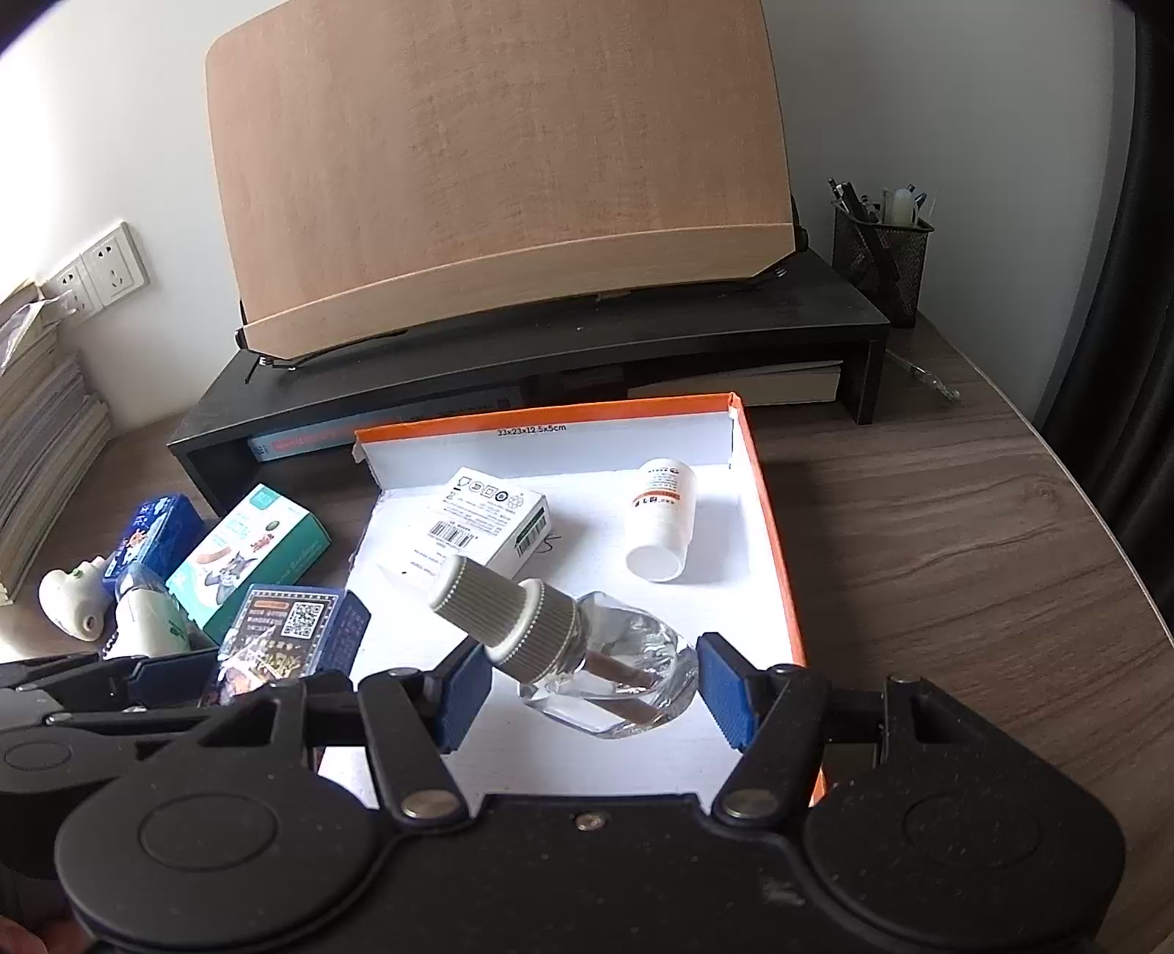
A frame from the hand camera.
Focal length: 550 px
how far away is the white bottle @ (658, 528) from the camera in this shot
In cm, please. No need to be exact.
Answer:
From the lens, the white bottle @ (658, 528) is about 25 centimetres away.
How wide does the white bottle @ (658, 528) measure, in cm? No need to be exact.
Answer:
A grasp on the white bottle @ (658, 528) requires a jaw opening of about 3 centimetres.
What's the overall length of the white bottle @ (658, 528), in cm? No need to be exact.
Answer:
The actual length of the white bottle @ (658, 528) is close to 6 centimetres.
